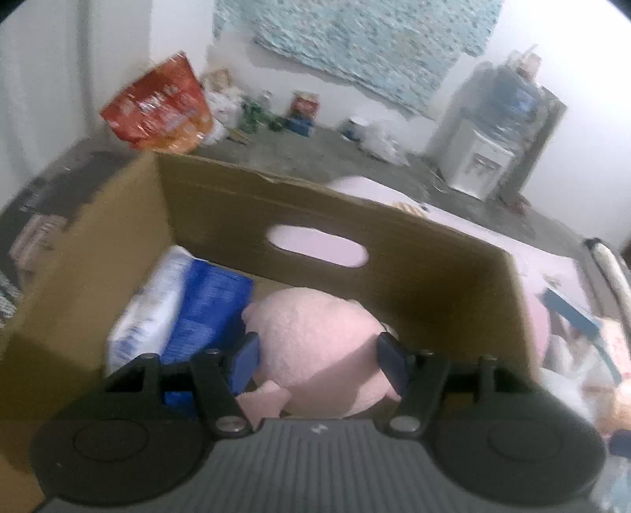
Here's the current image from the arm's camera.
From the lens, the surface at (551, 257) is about 45.7 cm away.
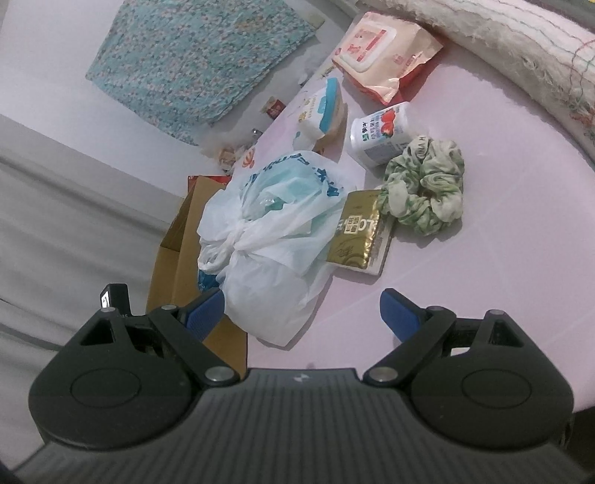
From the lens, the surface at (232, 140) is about 198.8 cm away.
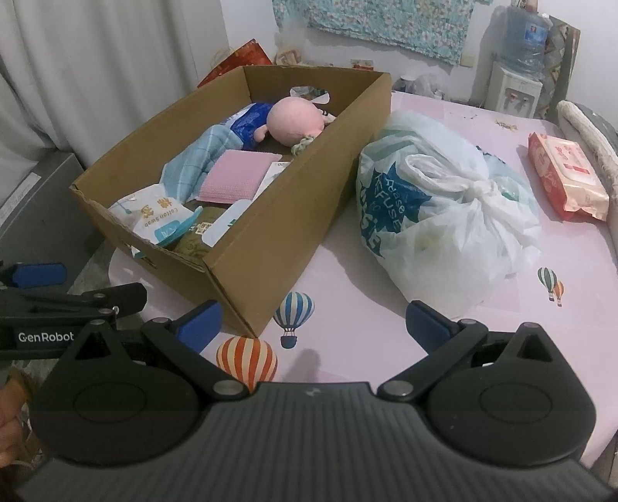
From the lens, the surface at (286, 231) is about 23.9 cm away.
